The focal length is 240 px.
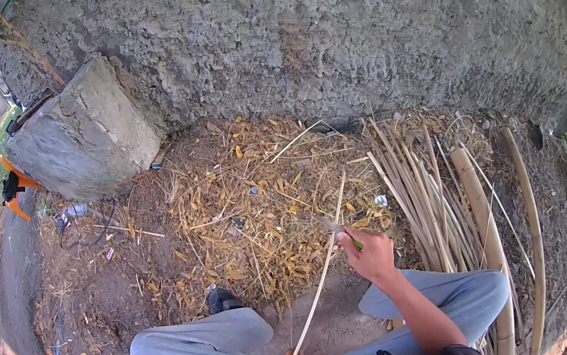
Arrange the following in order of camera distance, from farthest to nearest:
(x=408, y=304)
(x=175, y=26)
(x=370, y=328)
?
(x=370, y=328) > (x=175, y=26) > (x=408, y=304)

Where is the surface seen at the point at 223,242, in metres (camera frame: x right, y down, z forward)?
(-0.220, 0.236, 0.828)

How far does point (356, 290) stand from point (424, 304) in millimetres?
440

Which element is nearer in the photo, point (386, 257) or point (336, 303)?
point (386, 257)

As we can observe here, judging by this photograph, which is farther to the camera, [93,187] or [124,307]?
[93,187]

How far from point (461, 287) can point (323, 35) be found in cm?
83.2

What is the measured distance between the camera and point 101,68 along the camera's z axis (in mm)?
573

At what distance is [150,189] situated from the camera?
2.879 feet

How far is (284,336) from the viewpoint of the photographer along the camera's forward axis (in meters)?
0.68

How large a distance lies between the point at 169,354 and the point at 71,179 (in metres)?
0.95

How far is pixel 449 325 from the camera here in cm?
28.0

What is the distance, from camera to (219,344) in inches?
17.18

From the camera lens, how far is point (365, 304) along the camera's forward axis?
26.15 inches

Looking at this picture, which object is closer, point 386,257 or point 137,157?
point 386,257

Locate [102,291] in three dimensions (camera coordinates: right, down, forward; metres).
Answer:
(-0.834, 0.502, 0.750)

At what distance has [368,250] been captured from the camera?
1.291ft

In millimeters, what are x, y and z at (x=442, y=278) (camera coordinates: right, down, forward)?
(422, 257, 478)

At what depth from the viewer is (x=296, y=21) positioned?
0.63 m

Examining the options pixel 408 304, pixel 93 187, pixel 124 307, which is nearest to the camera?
pixel 408 304

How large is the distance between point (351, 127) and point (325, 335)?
90.9 cm

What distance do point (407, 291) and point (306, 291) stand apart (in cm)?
46.5

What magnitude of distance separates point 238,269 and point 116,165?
62.0 centimetres

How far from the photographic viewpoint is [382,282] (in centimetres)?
37.3
